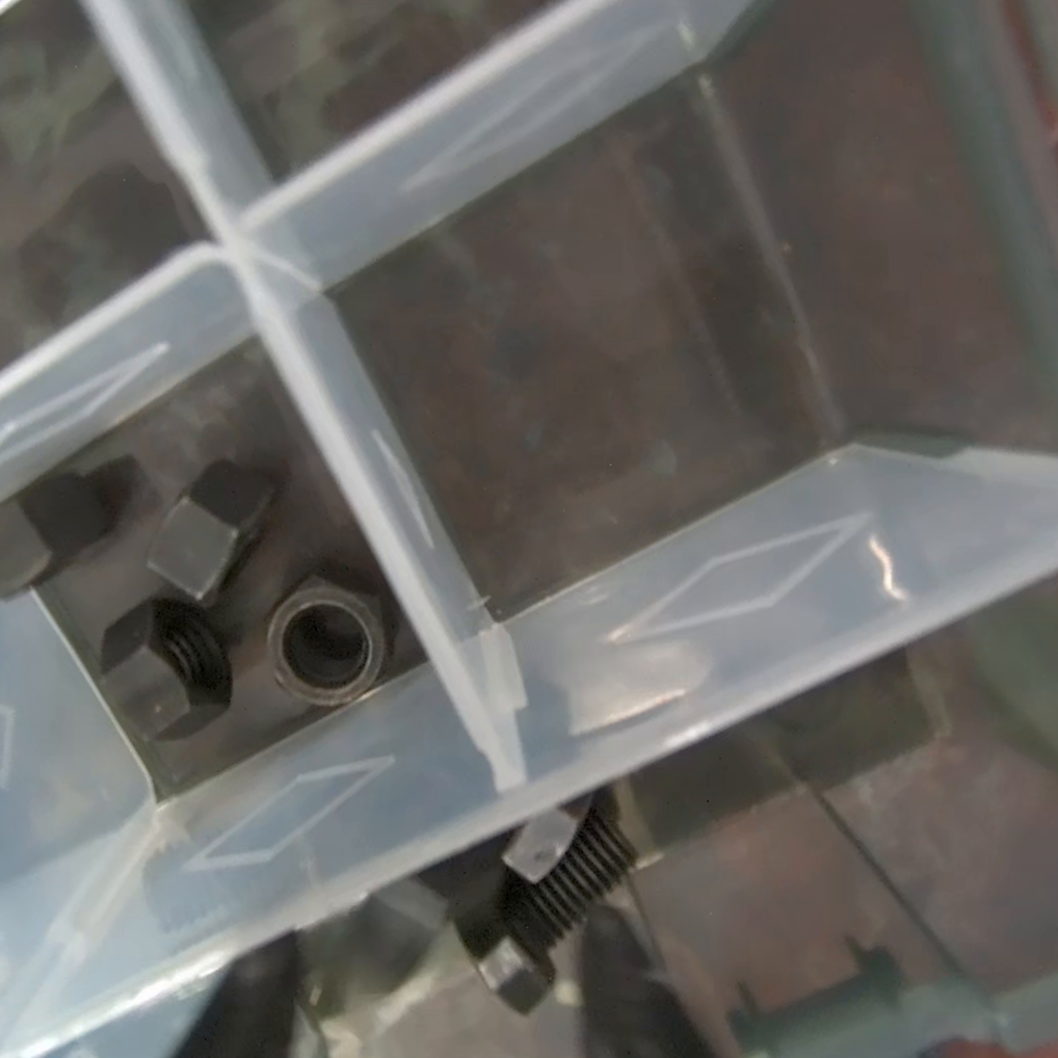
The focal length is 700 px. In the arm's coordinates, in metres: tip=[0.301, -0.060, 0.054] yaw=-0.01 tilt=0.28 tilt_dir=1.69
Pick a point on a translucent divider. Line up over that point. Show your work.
Translucent divider: pixel (322, 836)
Spot straight below the gripper: (448, 763)
Error right in the image ~ -0.015 m
Error up in the image ~ 0.013 m, ignoring height (the point only appears below the landing spot because of the viewpoint)
Image right, in the arm's axes = (cos(yaw), sin(yaw)) = (cos(-0.01), sin(-0.01)) = (1.000, -0.010)
Image up, in the arm's axes = (-sin(yaw), cos(yaw)) = (0.010, 1.000)
Move = error right * image right + error up * image up = -0.015 * (1.000, -0.010) + 0.013 * (0.010, 1.000) = (-0.015, 0.013) m
New position = tip + move = (0.301, -0.060) + (-0.015, 0.013) = (0.286, -0.047) m
Distance to move = sqrt((-0.015)**2 + 0.013**2) = 0.01985 m
Lined up already (within 0.02 m)? 0.01985 < 0.02, so yes
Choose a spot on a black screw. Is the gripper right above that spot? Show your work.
Black screw: pixel (545, 895)
Spot straight below the gripper: (448, 763)
Error right in the image ~ 0.018 m
Error up in the image ~ -0.016 m
Image right, in the arm's axes = (cos(yaw), sin(yaw)) = (cos(-0.01), sin(-0.01)) = (1.000, -0.010)
Image up, in the arm's axes = (-sin(yaw), cos(yaw)) = (0.010, 1.000)
Move = error right * image right + error up * image up = 0.018 * (1.000, -0.010) + (-0.016) * (0.010, 1.000) = (0.018, -0.016) m
New position = tip + move = (0.301, -0.060) + (0.018, -0.016) = (0.319, -0.076) m
Distance to move = sqrt(0.018**2 + (-0.016)**2) = 0.024 m
Lined up (within 0.02 m)? 0.024 >= 0.02, so no
